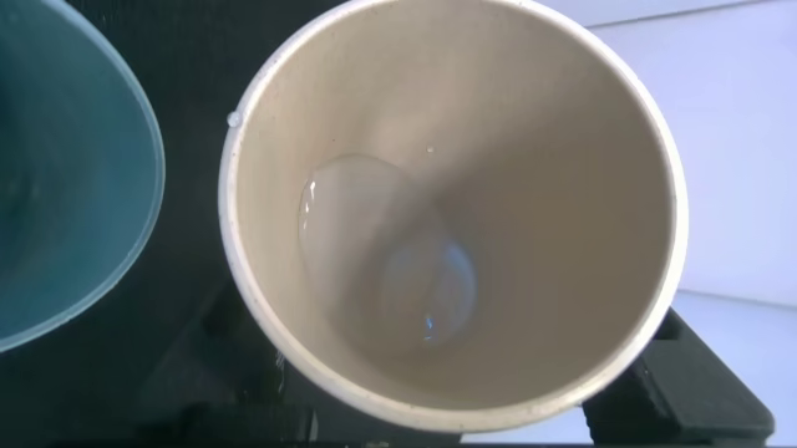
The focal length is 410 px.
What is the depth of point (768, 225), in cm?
44.3
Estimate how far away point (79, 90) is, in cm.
9.6
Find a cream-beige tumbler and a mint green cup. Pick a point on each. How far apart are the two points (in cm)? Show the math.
Cream-beige tumbler: at (455, 213), depth ≈ 13.2 cm
Mint green cup: at (62, 174), depth ≈ 12.4 cm
Offset across the image ≈ 12.3 cm
Depth offset = 13.2 - 12.4 = 0.8 cm
Distance = √(offset across the image² + depth offset²) = √(12.3² + 0.8²) = 12.3 cm
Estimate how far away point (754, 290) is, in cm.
51.8
